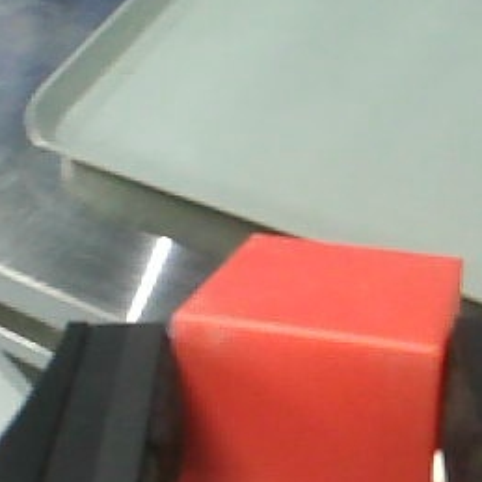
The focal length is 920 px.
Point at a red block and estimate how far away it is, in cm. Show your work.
Location: (313, 410)
Edges: (183, 400), (440, 426)
Size in pixels = √((440 − 183)² + (426 − 400)²) = 258 px
True size ≈ 3.0 cm
Distance = focal length × true size / size in pixels = 920 × 3.0 / 258 = 10.7 cm
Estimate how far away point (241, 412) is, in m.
0.109
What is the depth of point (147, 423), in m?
0.092
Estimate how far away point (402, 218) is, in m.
0.352
